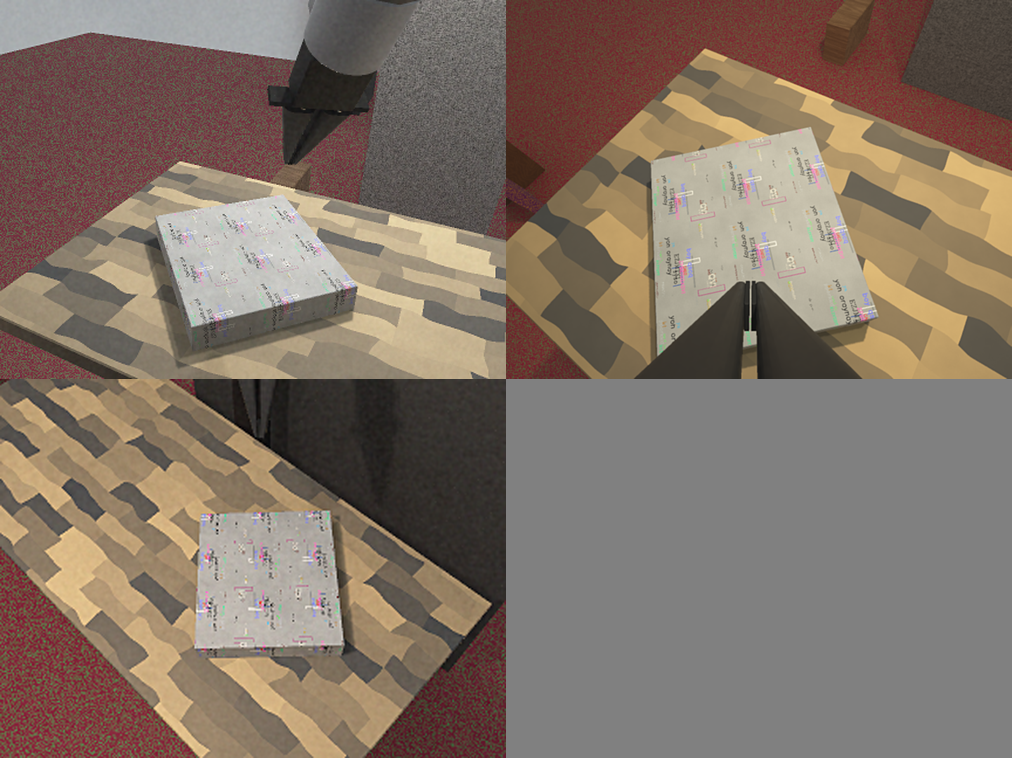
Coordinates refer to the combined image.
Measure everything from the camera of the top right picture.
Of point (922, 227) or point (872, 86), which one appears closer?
point (922, 227)

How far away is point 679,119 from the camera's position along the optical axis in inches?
20.68

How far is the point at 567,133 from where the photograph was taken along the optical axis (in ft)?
5.58

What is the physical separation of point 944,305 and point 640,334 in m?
0.36

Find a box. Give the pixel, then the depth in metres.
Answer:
(752,234), 0.372 metres

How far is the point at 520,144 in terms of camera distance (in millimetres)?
1688

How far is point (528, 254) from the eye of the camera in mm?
432

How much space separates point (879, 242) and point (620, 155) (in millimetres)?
409

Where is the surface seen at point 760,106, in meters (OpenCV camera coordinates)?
(0.003, -0.140, 0.524)

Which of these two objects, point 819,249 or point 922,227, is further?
point 922,227

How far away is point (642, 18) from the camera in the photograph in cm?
214.0

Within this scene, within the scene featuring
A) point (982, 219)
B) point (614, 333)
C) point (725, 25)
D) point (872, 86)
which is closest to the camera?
point (614, 333)

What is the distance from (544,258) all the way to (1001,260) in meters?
0.59

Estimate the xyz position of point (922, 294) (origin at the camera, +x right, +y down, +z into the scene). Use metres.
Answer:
(0.192, 0.123, 0.365)

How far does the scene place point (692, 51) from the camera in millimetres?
1932

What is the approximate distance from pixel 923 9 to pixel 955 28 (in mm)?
777

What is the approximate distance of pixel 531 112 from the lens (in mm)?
1798

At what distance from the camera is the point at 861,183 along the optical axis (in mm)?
440
